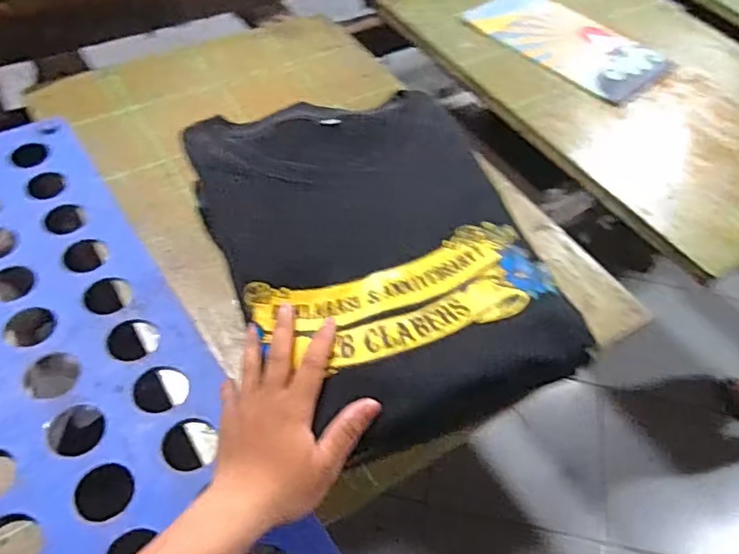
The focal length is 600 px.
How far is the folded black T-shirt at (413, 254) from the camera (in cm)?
47.6
